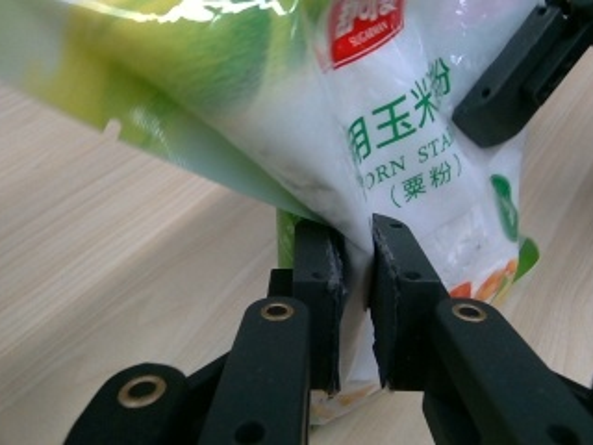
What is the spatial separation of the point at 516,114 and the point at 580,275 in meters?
0.134

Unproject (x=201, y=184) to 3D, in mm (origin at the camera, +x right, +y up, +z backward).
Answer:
(-63, 25, -268)

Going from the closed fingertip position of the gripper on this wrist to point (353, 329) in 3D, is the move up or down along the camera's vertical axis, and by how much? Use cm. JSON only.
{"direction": "down", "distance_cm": 1.9}

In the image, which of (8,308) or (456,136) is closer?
(456,136)

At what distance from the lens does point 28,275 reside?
0.235 m

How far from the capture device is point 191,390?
0.204ft

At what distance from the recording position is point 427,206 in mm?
111

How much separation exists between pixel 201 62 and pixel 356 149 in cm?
4.1

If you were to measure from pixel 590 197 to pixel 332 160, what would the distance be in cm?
21.5

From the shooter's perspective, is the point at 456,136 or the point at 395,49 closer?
the point at 395,49

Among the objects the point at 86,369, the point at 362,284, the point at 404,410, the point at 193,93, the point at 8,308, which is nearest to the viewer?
the point at 193,93

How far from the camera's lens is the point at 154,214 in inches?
10.04

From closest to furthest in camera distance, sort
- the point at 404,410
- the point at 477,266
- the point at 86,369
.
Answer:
1. the point at 477,266
2. the point at 404,410
3. the point at 86,369

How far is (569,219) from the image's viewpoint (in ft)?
0.705

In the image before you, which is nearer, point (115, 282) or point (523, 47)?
point (523, 47)

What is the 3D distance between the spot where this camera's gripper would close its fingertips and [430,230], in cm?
2.5

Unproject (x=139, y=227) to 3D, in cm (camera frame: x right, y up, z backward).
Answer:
(-9.6, -0.3, -25.0)

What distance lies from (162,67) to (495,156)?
103 millimetres

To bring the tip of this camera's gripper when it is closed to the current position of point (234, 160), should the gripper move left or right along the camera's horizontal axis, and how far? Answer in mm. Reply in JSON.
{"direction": "left", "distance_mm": 28}

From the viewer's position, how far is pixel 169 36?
67 millimetres

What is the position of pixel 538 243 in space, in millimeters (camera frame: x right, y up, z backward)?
(129, -11, -207)

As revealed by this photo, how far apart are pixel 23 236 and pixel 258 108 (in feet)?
0.816

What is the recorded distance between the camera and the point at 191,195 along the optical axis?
0.859 ft

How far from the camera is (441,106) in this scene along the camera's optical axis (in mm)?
103

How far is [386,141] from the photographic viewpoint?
9.6 cm

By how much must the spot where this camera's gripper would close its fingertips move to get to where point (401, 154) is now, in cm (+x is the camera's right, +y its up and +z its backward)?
(1.1, 2.3, 1.4)

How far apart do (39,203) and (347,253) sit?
0.260 meters
